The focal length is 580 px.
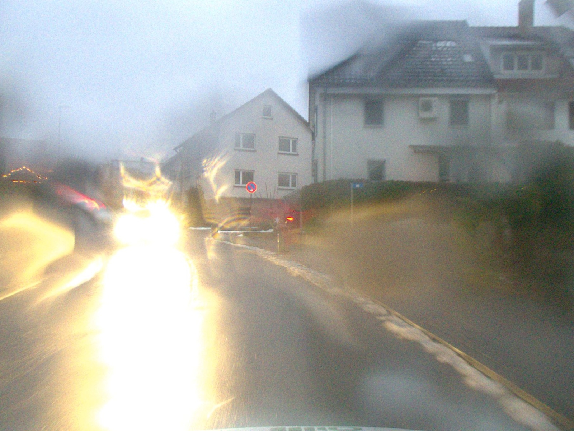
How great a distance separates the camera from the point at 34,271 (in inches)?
538

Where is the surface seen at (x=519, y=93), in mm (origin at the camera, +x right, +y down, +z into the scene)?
(10359, -5189, 25795)

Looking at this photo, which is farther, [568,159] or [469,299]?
[568,159]

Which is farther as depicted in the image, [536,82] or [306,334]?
[536,82]

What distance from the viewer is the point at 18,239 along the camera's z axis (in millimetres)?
18142

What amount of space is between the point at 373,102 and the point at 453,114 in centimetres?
365

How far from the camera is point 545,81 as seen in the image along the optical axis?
86.7ft

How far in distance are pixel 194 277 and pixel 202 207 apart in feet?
113

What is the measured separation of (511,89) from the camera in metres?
25.9

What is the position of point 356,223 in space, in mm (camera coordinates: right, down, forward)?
(2544, 293, 21146)

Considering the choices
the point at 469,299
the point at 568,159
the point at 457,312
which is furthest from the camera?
the point at 568,159

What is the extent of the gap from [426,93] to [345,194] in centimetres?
796

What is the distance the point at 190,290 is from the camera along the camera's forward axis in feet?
37.0

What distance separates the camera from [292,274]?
13946mm

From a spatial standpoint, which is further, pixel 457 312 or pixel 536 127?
pixel 536 127

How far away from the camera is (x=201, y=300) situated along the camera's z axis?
32.5ft

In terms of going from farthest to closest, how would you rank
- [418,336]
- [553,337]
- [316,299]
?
1. [316,299]
2. [418,336]
3. [553,337]

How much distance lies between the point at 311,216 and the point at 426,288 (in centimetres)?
1388

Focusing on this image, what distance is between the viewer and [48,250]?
69.4 feet

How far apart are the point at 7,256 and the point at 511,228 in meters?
13.9

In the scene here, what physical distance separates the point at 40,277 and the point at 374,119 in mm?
17136

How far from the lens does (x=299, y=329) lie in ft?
25.8

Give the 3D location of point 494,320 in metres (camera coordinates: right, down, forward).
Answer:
(2.75, 1.33, 7.67)
